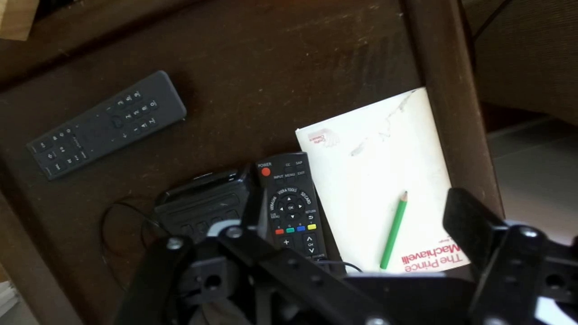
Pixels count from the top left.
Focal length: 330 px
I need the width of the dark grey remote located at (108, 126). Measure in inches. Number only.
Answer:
1.7
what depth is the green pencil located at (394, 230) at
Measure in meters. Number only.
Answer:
0.328
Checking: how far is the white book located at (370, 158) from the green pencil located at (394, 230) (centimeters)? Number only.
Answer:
7.7
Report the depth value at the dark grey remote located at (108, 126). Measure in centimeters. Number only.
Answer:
30.9
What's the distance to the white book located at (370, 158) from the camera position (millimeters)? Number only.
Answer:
317
